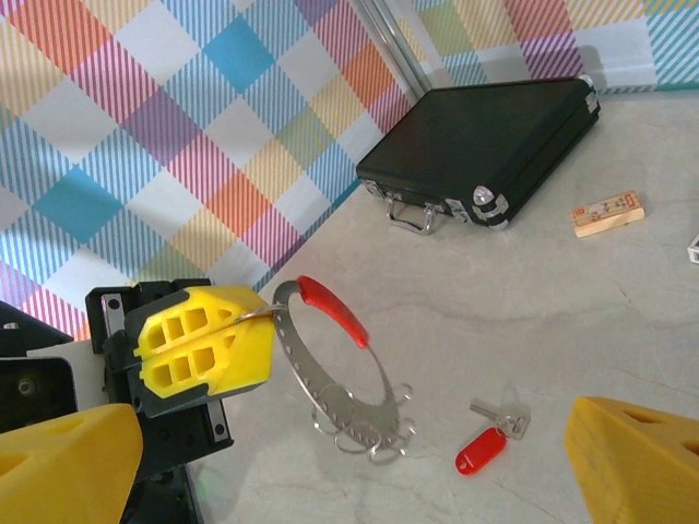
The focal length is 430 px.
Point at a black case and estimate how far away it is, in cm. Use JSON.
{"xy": [472, 152], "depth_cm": 52.4}
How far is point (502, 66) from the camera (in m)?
0.682
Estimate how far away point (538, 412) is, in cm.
34.5
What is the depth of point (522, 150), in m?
0.473
